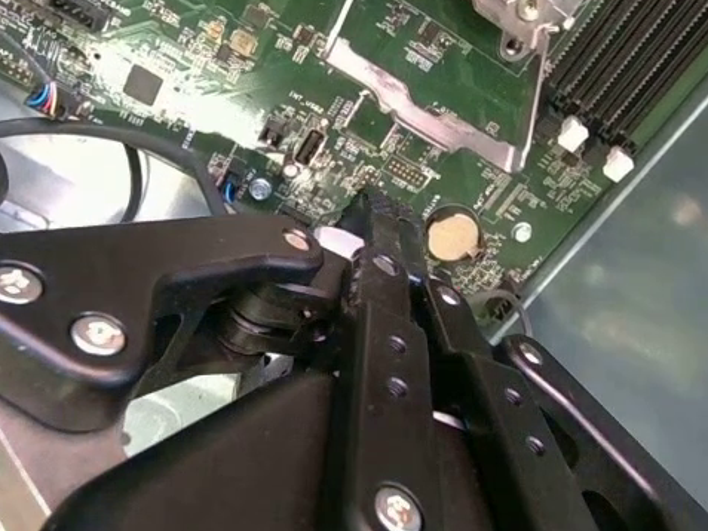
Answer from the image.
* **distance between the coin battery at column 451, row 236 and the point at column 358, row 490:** 16.7 cm.
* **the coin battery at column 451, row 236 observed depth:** 22.2 cm.
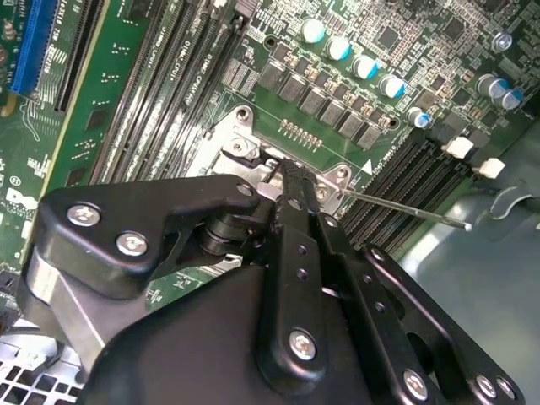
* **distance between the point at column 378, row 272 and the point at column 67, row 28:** 15.2 cm.
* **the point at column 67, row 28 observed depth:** 13.3 cm.
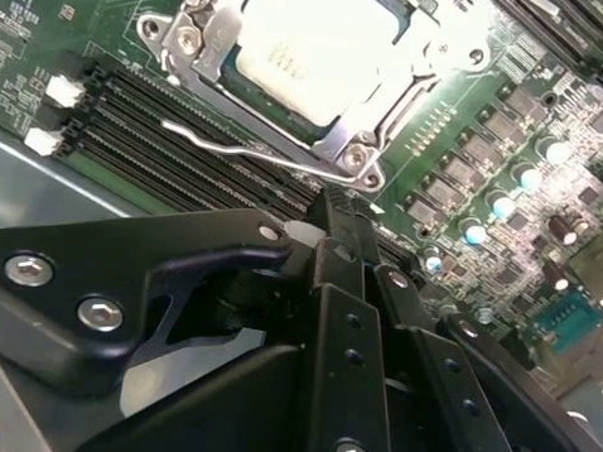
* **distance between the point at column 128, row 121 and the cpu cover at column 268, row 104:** 5.1 cm.
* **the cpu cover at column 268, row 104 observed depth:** 17.6 cm.
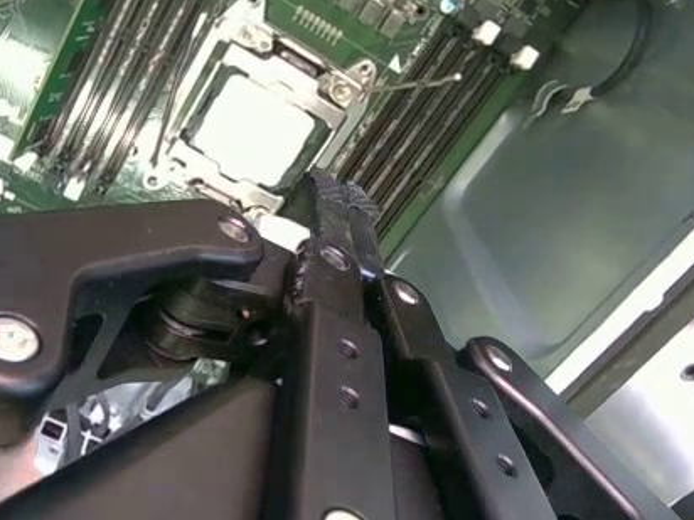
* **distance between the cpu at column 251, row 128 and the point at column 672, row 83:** 16.0 cm.
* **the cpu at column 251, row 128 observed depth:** 29.0 cm.
